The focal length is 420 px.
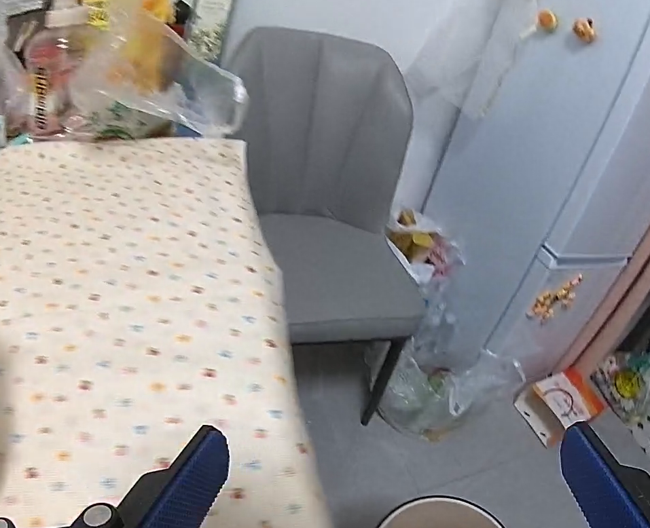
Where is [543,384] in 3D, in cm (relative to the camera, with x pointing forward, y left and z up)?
(119.4, -70.9, -38.8)

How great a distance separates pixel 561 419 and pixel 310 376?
0.801 m

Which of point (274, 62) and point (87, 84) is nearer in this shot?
point (87, 84)

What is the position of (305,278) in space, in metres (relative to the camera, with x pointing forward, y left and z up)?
(0.871, 0.041, -0.030)

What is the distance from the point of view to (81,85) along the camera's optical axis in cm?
38.8

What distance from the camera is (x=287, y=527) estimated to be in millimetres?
196

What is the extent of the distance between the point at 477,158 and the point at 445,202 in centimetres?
20.0

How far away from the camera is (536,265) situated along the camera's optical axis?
0.958m

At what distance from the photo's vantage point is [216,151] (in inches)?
22.68

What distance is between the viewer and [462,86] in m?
1.109

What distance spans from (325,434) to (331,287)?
45.1 cm

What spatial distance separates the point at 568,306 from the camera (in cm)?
105.8

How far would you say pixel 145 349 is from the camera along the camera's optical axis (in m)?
0.277

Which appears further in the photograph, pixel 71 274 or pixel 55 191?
pixel 55 191

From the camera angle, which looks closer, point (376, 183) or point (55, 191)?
point (55, 191)

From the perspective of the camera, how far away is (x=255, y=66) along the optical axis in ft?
2.890

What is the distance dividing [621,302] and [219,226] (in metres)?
1.285

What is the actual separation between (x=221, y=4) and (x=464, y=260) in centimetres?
97.3

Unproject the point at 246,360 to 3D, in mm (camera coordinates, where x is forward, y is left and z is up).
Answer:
(289, 57, -67)

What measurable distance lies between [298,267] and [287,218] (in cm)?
20.0

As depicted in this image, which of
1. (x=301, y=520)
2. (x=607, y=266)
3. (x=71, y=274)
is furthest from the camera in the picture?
(x=607, y=266)

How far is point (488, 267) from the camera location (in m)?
1.113

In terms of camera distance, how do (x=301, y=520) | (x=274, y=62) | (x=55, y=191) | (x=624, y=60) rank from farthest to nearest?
(x=274, y=62) → (x=624, y=60) → (x=55, y=191) → (x=301, y=520)
